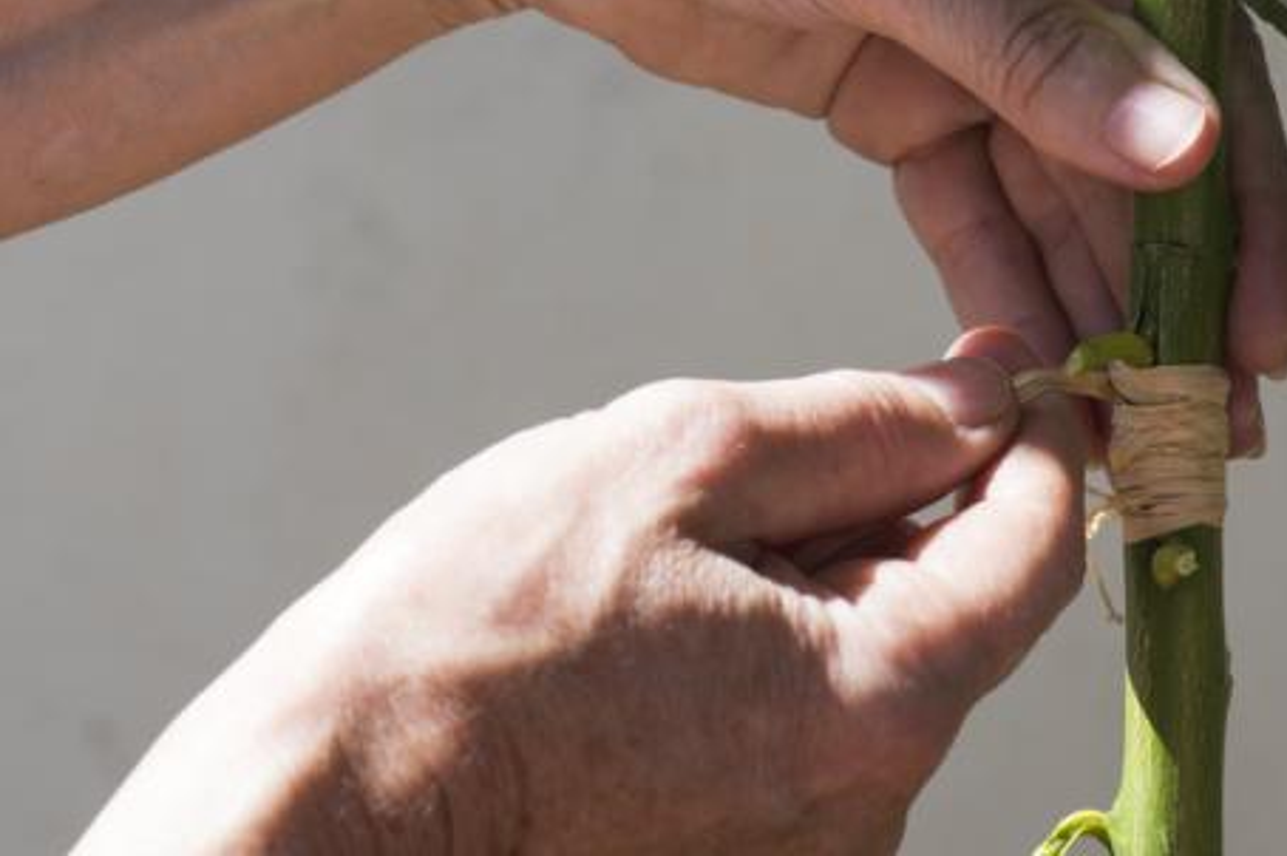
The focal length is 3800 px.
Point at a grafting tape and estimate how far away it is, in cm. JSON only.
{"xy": [1155, 440], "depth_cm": 62.3}
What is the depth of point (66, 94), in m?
0.842
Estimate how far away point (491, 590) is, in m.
0.580
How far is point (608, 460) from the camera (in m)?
0.604
